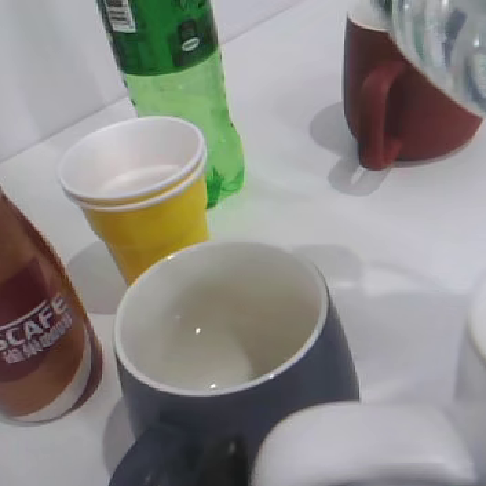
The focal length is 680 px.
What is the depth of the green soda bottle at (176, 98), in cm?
39.5
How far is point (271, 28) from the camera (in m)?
0.624
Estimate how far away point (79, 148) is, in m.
0.343
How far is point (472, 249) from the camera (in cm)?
36.0
